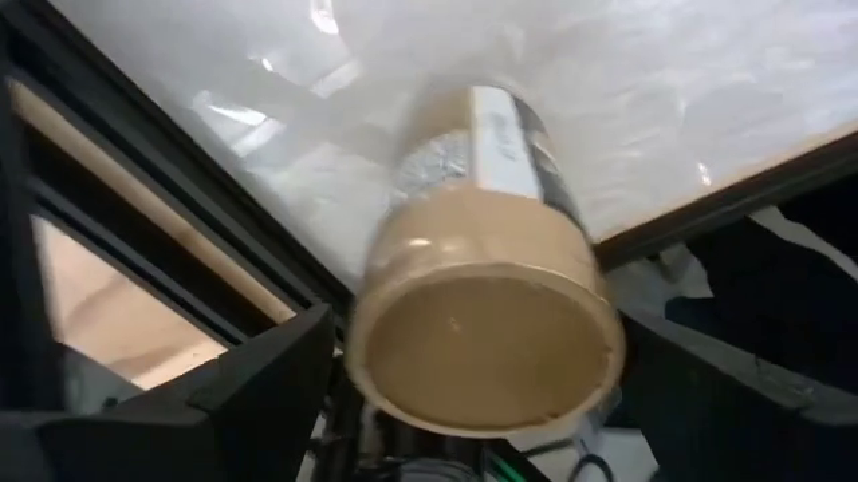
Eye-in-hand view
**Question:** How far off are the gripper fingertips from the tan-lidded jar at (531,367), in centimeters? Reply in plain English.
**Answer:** The gap from the gripper tips to the tan-lidded jar at (531,367) is around 1.9 cm.

